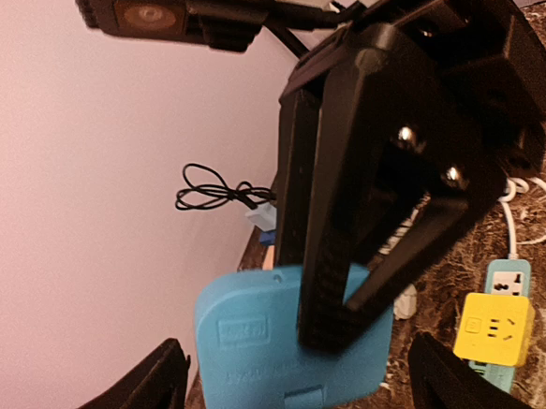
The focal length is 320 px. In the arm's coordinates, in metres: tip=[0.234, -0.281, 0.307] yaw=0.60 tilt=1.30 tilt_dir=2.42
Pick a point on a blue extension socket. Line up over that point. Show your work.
Blue extension socket: pixel (255, 364)
Spot straight below the gripper: (299, 355)
Gap right in the picture ~ -0.003 m
Gap up in the picture ~ -0.006 m
Picture right, in the arm's axes = (cos(yaw), sin(yaw)) = (cos(0.60), sin(0.60)) = (0.825, 0.565)
Picture up, in the arm's axes = (-sin(yaw), cos(yaw)) = (-0.565, 0.825)
Move = gap right * picture right + gap up * picture up = -0.003 * (0.825, 0.565) + (-0.006) * (-0.565, 0.825) = (0.001, -0.007) m
Goal = tip + move = (0.234, -0.281) + (0.001, -0.007) = (0.235, -0.288) m
Distance to move = sqrt(0.001**2 + (-0.007)**2) = 0.007 m
Lined up before moving (within 0.02 m)? 0.007 < 0.02, so yes
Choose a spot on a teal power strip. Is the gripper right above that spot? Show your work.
Teal power strip: pixel (509, 275)
Spot straight below the gripper: (299, 355)
Gap right in the picture ~ 0.058 m
Gap up in the picture ~ 0.099 m
Picture right, in the arm's axes = (cos(yaw), sin(yaw)) = (cos(0.60), sin(0.60)) = (0.825, 0.565)
Picture up, in the arm's axes = (-sin(yaw), cos(yaw)) = (-0.565, 0.825)
Move = gap right * picture right + gap up * picture up = 0.058 * (0.825, 0.565) + 0.099 * (-0.565, 0.825) = (-0.008, 0.114) m
Goal = tip + move = (0.234, -0.281) + (-0.008, 0.114) = (0.226, -0.167) m
Distance to move = sqrt((-0.008)**2 + 0.114**2) = 0.114 m
Lined up (within 0.02 m)? 0.114 >= 0.02, so no
